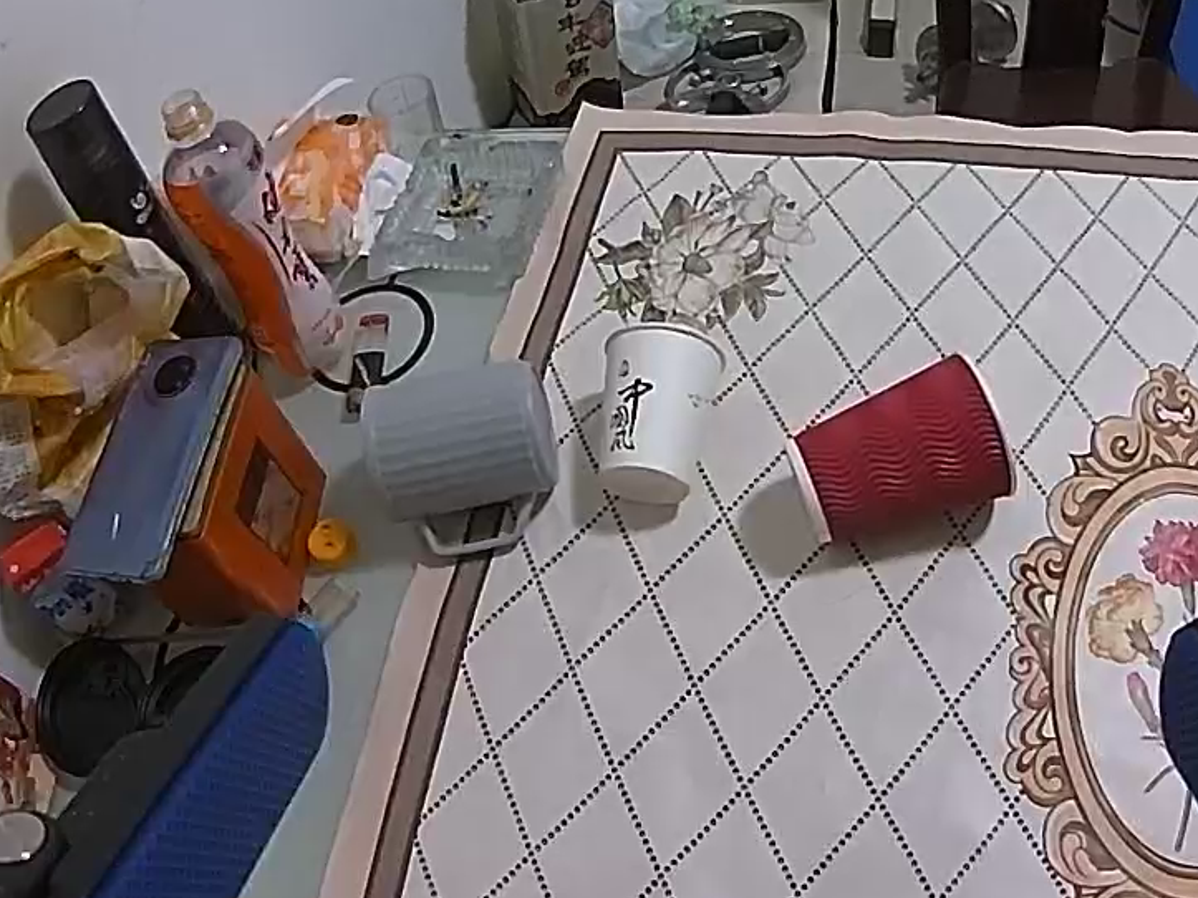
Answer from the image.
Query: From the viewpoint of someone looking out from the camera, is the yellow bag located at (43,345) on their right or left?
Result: left
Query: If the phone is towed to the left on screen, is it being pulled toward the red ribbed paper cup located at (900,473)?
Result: no
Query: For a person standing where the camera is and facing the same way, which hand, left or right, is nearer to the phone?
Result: left
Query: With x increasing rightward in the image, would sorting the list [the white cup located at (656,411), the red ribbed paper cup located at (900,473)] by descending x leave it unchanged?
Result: no
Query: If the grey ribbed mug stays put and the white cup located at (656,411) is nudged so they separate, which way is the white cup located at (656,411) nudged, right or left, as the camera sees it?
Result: right
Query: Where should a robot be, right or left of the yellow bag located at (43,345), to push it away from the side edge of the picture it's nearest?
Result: left
